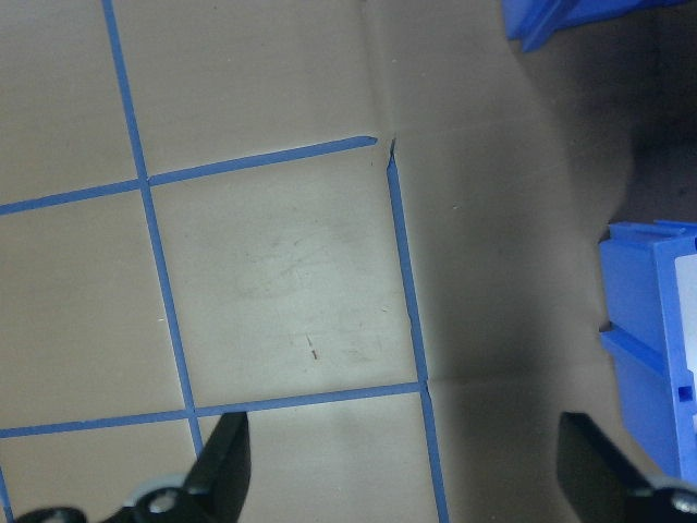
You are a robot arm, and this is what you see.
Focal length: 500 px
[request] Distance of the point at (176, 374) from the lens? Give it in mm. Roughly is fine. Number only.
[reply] 516
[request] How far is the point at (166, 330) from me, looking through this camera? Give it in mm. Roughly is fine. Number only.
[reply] 511
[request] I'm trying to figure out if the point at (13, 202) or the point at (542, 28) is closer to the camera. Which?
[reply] point at (542, 28)
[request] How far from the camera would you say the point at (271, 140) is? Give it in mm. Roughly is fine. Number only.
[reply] 472
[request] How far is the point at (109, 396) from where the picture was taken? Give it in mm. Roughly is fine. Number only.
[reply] 529
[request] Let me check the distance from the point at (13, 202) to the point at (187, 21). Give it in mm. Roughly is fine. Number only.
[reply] 257
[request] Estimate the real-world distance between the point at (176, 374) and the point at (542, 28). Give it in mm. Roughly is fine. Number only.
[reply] 457
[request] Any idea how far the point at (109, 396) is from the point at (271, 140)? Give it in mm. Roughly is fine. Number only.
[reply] 317
